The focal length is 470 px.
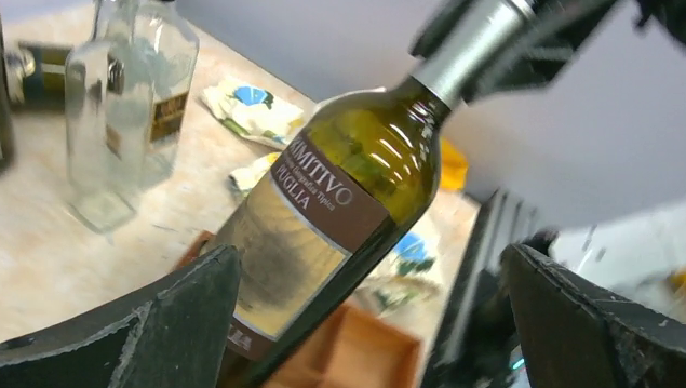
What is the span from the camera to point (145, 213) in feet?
1.77

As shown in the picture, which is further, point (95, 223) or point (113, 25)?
point (95, 223)

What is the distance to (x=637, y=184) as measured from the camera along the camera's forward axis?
718 millimetres

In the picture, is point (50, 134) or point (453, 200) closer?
point (50, 134)

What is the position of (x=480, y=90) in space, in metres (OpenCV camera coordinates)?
(0.066, -0.050, 0.221)

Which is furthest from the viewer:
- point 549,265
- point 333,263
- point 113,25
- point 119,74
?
point 119,74

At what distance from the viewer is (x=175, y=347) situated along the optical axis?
0.343ft

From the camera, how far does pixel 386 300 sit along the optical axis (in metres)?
0.53

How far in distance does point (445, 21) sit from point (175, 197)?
438 millimetres

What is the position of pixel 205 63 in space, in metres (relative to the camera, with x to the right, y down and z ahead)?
(-0.222, -0.213, 0.775)

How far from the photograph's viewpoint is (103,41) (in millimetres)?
385

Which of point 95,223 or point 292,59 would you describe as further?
point 292,59

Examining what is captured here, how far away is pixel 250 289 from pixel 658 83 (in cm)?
67.0

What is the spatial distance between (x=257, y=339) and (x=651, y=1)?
31.3 centimetres

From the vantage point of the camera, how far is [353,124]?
0.704ft

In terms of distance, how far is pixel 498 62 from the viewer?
217 mm

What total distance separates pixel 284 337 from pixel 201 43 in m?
0.70

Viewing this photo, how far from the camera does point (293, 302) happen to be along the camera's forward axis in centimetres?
22.4

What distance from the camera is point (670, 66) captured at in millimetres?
614

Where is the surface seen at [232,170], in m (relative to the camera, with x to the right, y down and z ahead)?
(-0.145, -0.031, 0.630)

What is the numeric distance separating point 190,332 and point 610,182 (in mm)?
786

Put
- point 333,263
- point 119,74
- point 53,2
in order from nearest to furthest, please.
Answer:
point 333,263, point 119,74, point 53,2

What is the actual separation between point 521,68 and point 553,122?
0.55 m
